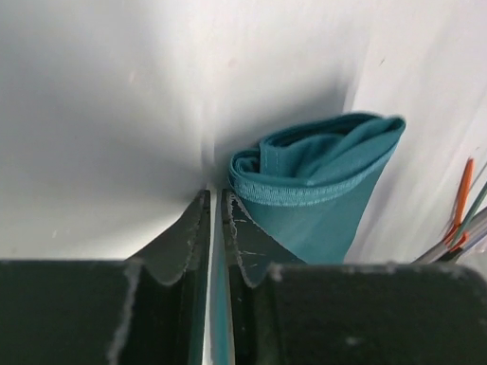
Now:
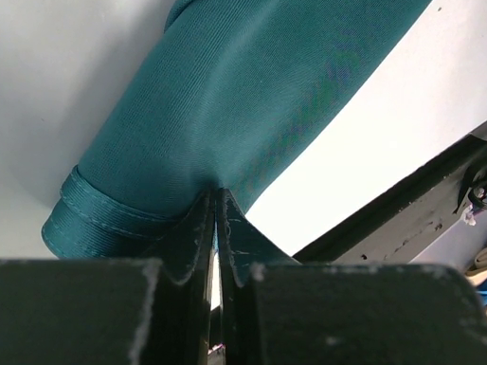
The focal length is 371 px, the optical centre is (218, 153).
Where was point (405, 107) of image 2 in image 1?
hidden
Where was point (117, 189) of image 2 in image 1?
out of view
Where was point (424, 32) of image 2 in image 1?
hidden
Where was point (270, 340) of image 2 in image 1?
on the gripper
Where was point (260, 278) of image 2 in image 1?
on the gripper
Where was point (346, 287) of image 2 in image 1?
on the gripper
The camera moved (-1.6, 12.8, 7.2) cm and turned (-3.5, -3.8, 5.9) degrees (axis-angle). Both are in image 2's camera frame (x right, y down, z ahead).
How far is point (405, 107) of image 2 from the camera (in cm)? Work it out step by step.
Match in image 1: hidden, so can't triangulate
Depth ≈ 22.7 cm
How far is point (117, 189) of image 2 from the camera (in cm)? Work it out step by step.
Match in image 1: out of view, so can't triangulate
Depth ≈ 10.8 cm
